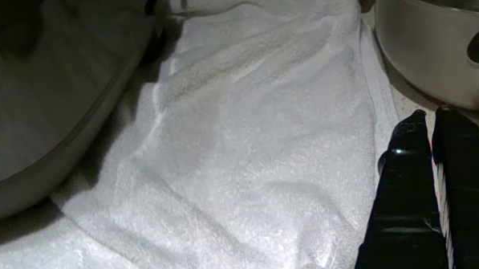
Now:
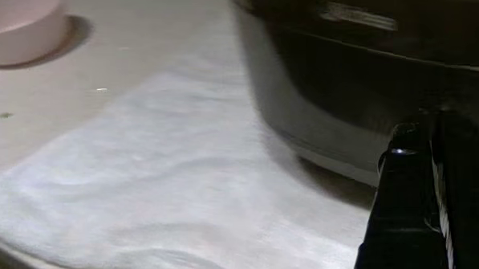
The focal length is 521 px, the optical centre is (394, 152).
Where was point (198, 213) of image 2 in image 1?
out of view
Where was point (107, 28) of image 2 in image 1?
hidden
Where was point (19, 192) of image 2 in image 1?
out of view
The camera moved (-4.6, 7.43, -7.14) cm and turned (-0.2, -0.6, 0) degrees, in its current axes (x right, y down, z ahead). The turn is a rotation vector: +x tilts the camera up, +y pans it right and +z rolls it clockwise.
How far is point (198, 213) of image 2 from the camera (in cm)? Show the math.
Match in image 1: out of view, so can't triangulate
Depth ≈ 39.1 cm
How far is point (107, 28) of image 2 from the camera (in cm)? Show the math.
Match in image 1: hidden, so can't triangulate
Depth ≈ 61.6 cm
